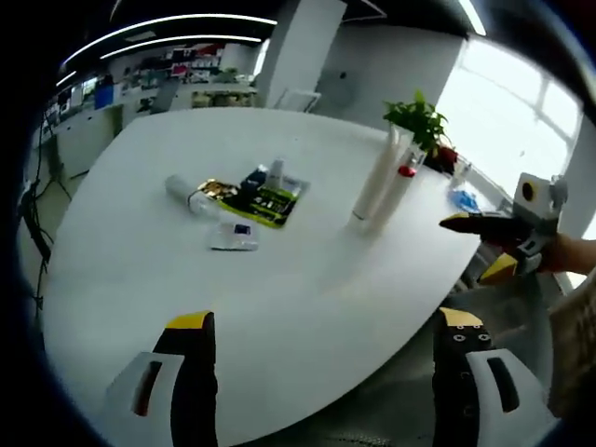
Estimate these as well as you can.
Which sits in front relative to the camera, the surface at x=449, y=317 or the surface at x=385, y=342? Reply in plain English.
The closer one is the surface at x=449, y=317.
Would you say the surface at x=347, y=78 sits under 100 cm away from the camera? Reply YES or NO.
NO.
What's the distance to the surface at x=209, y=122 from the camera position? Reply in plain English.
Roughly 58.7 cm from the viewpoint.
